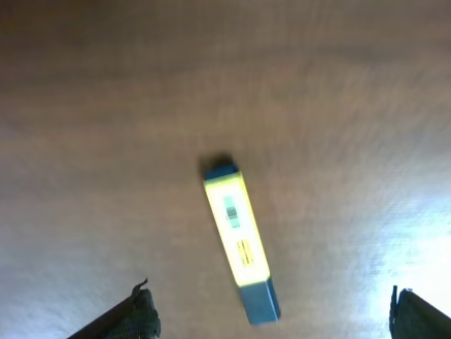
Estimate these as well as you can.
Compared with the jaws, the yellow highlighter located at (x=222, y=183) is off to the left.
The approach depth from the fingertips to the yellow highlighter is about 12.0 centimeters.
